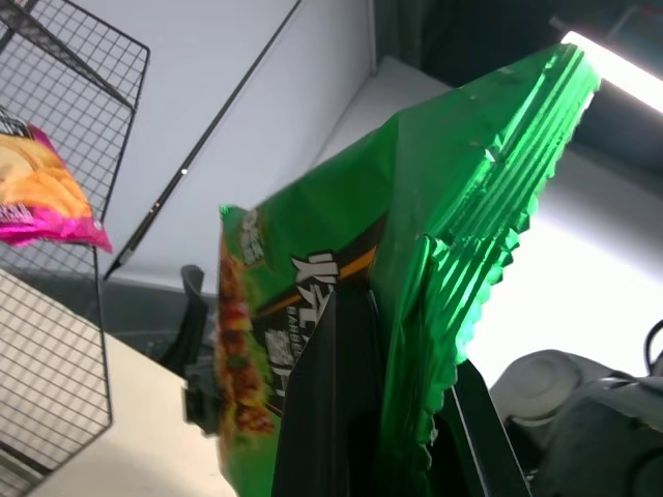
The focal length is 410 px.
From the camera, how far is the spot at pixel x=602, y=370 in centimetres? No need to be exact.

28 centimeters

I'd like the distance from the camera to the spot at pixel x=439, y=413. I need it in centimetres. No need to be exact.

7 centimeters

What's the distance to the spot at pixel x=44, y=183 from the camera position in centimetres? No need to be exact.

31 centimeters

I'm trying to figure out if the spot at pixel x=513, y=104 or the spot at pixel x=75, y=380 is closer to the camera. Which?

the spot at pixel x=513, y=104

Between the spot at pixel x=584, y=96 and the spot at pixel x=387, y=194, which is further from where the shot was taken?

the spot at pixel x=387, y=194

